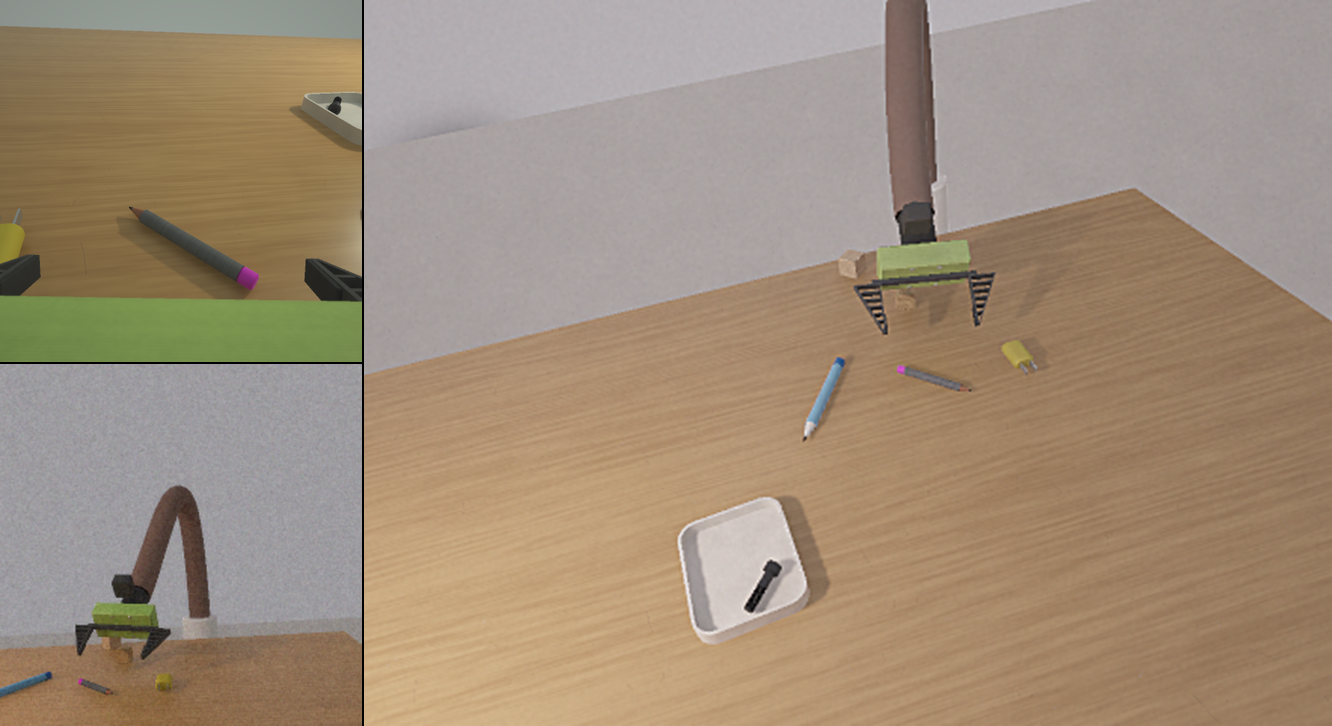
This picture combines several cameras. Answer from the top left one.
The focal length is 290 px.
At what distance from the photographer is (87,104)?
0.36 m

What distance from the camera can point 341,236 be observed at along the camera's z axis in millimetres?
196

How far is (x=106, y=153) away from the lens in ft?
0.89

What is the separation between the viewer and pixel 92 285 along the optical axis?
15.7 centimetres

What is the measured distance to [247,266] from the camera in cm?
17.2

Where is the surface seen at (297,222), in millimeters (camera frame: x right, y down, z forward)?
(84, 30, 207)

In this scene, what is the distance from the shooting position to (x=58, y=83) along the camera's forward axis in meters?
0.43

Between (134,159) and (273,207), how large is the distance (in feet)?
0.42

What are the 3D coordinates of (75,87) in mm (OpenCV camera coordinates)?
(-153, -134, 415)

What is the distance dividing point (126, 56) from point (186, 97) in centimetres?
25.0

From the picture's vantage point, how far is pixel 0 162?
0.818 ft

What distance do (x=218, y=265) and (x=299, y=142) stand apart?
0.664 ft

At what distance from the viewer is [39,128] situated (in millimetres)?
305

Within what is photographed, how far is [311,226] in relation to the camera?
20.4 cm

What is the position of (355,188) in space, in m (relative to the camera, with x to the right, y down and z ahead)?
(0.150, 0.007, 0.244)
